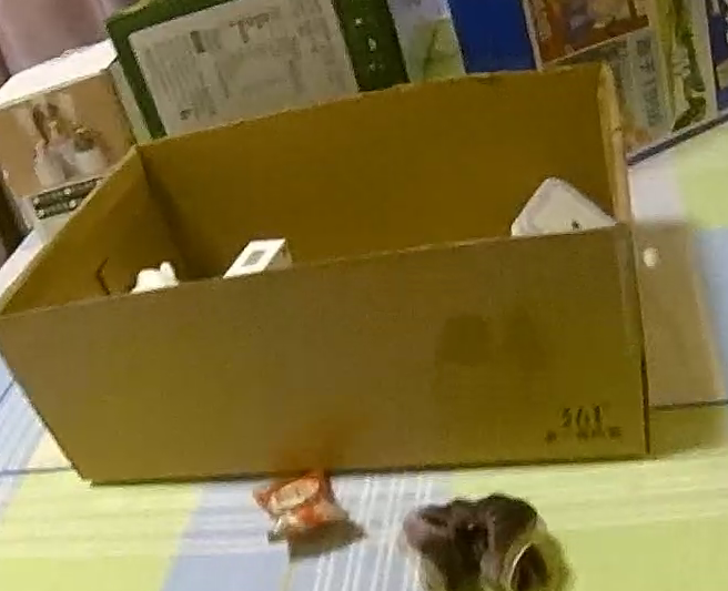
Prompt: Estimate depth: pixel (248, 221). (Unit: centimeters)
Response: approximately 61.4 cm

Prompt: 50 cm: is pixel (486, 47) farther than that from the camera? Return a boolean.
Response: true

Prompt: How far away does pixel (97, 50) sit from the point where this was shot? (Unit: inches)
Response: approximately 27.2 in

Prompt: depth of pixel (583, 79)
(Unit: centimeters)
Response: approximately 49.9 cm

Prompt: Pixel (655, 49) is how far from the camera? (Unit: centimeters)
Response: approximately 61.9 cm

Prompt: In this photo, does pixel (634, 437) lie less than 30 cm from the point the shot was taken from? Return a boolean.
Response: false

